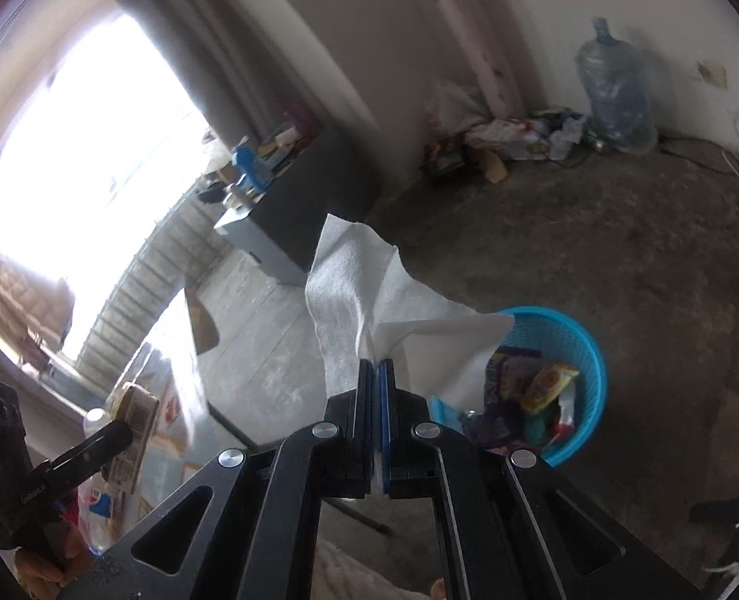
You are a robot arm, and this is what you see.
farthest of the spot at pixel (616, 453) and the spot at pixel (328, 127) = spot at pixel (328, 127)
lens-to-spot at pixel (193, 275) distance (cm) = 214.8
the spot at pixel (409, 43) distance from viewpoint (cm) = 98.0
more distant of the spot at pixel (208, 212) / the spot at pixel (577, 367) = spot at pixel (208, 212)
